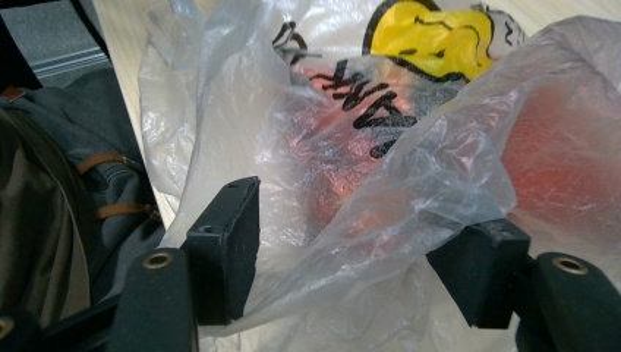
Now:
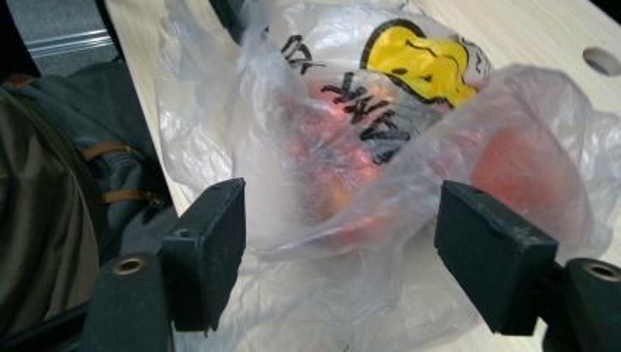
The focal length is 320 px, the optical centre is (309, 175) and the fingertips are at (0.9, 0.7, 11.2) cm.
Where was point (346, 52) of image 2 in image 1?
[346, 38]
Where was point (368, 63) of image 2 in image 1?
[371, 48]
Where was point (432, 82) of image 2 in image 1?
[445, 58]
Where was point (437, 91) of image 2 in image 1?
[451, 67]
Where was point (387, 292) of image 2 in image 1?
[409, 308]
